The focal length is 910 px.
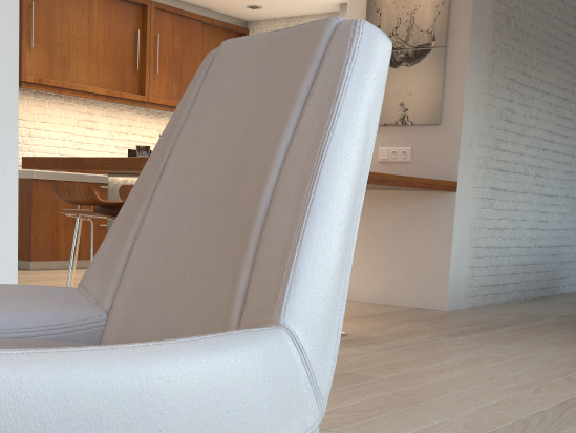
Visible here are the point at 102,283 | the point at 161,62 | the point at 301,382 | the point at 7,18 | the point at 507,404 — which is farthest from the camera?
the point at 161,62

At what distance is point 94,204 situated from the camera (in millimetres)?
5163

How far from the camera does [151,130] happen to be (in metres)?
10.5

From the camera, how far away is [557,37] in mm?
8047

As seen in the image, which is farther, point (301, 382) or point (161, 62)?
point (161, 62)

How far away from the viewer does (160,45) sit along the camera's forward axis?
9972mm

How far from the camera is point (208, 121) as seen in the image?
5.67 feet

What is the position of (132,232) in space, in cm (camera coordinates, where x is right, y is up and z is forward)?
(-30, -3, 176)

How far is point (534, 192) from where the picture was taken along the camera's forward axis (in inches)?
311

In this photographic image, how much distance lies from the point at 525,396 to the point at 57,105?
271 inches

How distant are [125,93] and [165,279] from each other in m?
8.12

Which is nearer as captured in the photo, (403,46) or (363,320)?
(363,320)

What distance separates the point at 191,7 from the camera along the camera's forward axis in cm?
1037

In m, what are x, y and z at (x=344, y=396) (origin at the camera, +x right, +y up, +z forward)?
(0.21, -0.67, 3.37)

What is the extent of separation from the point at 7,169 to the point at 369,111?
246 cm

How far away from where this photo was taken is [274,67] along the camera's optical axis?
5.41 ft

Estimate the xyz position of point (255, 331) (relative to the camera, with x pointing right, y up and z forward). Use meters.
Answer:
(-0.04, -0.16, 1.24)

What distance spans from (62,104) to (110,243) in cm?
795

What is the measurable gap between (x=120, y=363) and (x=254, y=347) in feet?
0.84

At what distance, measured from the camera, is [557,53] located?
8072 millimetres

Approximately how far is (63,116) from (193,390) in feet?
28.7

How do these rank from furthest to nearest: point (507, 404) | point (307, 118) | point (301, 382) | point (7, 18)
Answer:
point (7, 18), point (507, 404), point (307, 118), point (301, 382)
